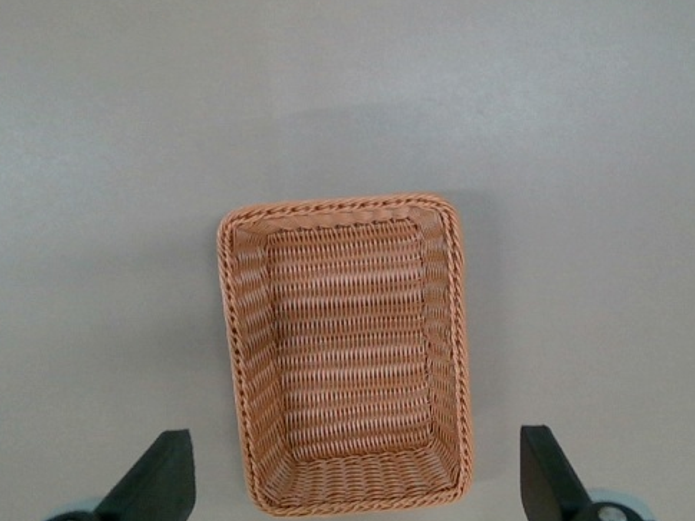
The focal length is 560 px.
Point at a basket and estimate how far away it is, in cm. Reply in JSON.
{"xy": [344, 289], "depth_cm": 62.0}
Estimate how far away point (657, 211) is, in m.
0.607
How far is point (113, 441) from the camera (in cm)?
64.3
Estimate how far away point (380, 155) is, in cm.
59.8
